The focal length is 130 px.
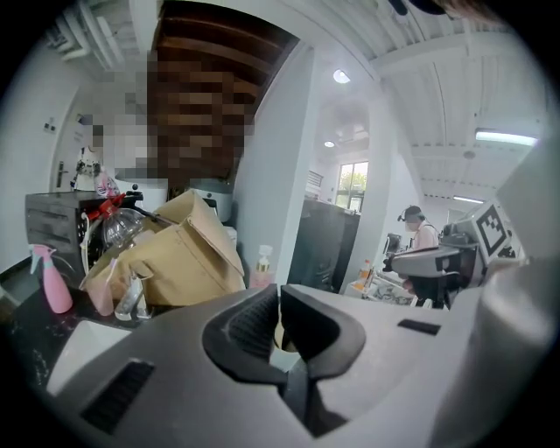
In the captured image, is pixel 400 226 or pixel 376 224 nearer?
pixel 376 224

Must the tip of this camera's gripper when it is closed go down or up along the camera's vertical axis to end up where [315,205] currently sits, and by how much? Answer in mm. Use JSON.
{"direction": "up", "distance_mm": 176}

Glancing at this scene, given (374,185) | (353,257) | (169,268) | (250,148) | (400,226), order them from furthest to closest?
(400,226), (250,148), (353,257), (374,185), (169,268)

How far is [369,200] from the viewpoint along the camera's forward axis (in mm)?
1127

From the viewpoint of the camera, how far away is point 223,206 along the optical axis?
1.32m

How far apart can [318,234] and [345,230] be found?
0.39 metres

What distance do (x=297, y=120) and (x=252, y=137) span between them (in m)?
1.30

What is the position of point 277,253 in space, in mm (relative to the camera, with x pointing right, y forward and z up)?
(-11, 796, -195)

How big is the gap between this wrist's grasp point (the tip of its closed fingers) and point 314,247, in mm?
938

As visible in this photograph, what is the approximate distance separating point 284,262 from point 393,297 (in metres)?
0.99

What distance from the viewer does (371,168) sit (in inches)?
43.95

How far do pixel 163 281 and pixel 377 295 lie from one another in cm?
143.1

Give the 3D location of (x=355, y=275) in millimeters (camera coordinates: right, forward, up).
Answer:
(771, 1173, -543)

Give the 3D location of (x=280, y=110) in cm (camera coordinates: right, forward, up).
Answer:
(0.8, 102.1, 104.6)

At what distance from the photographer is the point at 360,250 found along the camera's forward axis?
3.845 ft

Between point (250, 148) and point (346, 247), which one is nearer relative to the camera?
point (346, 247)

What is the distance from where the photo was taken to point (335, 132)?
1.67 metres

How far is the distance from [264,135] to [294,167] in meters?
0.87

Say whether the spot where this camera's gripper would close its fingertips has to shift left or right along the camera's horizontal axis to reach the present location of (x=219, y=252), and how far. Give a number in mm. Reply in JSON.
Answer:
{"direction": "left", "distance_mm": 177}

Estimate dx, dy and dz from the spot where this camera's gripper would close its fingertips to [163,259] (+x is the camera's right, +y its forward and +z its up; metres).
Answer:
(-0.335, 0.182, -0.053)

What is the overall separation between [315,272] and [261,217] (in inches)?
25.14

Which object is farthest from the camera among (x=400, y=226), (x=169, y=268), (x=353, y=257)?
(x=400, y=226)

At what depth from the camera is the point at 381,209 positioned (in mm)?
1024

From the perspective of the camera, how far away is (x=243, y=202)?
1.64 metres

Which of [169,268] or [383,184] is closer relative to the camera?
[169,268]

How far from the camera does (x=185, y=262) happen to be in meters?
0.32

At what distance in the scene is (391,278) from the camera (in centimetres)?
96.3
